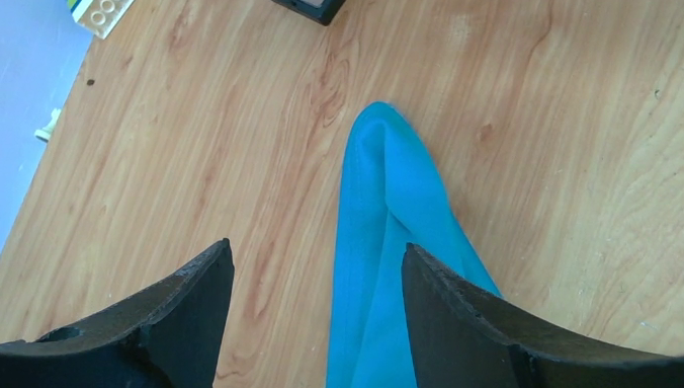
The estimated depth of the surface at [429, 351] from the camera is 0.113 meters.
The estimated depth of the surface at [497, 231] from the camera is 0.209 meters.
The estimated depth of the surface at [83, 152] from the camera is 0.410 meters.
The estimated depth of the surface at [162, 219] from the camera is 0.328 meters.
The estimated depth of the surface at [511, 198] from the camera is 0.210 meters.
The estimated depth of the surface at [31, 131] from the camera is 0.460 meters.
